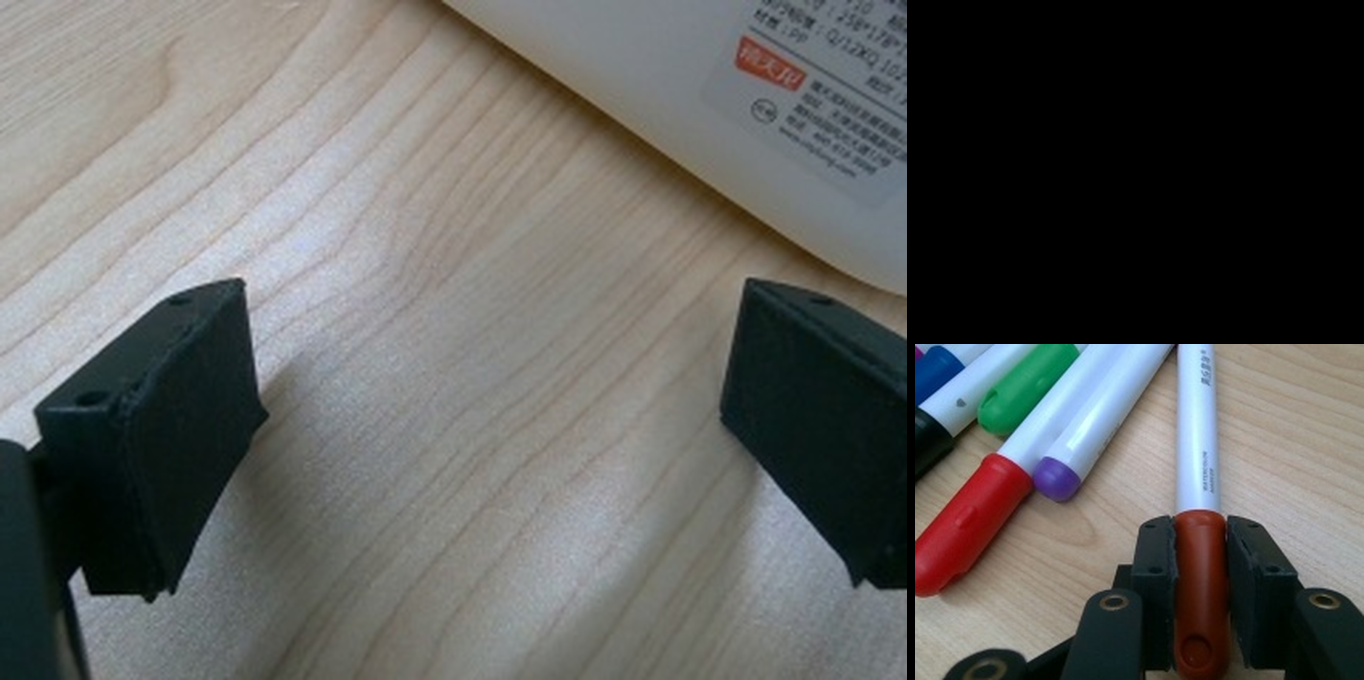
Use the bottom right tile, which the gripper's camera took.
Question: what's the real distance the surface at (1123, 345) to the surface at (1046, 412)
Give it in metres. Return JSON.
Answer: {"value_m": 0.044}

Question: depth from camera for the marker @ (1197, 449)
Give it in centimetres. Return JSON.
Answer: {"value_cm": 11.8}

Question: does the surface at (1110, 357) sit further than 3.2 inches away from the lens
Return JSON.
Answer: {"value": true}

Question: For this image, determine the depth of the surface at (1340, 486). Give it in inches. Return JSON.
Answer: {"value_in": 4.8}

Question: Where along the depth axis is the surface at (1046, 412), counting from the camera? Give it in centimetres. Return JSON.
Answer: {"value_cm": 12.5}

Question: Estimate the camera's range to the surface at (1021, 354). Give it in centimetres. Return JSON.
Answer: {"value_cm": 14.3}

